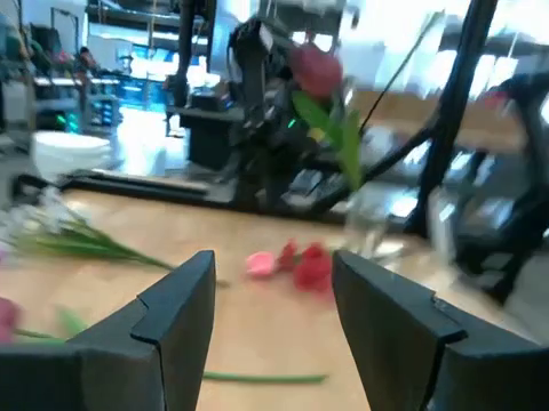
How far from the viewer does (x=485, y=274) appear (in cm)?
87.2

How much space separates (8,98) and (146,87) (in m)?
1.57

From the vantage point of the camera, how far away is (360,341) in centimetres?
8.9

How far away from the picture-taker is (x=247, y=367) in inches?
13.81

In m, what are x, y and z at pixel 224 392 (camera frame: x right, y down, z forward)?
(-0.044, 0.162, 0.316)

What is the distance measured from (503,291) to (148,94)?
174.12 inches

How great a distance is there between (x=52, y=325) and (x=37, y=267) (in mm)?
132

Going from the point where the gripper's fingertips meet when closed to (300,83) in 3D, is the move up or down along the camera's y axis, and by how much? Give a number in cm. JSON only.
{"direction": "up", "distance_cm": 19.6}

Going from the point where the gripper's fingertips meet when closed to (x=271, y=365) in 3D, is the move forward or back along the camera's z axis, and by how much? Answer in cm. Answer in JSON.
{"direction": "forward", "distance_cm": 24.9}

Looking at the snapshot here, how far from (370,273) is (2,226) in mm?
530

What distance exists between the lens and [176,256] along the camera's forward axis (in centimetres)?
54.5

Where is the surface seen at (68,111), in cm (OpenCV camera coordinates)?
(-252.6, -115.5, 430.6)

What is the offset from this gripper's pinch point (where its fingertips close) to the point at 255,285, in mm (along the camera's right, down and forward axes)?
(-27, 89, 390)

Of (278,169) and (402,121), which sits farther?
(402,121)

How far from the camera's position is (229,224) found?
708 millimetres

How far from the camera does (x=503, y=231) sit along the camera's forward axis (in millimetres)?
853

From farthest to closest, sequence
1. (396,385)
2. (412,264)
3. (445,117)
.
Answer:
1. (445,117)
2. (412,264)
3. (396,385)

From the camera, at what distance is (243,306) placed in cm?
44.9

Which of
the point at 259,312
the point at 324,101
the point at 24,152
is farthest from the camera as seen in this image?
the point at 24,152

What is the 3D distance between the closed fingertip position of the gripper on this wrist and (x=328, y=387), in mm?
283

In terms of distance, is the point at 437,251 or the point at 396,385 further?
the point at 437,251

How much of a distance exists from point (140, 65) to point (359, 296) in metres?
4.86

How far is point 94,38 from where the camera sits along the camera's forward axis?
164.85 inches

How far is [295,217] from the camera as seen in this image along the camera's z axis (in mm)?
793

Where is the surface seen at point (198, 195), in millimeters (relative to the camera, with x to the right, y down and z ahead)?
(-166, -21, 790)

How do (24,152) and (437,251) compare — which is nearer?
(437,251)

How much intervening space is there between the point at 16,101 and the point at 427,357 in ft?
16.87
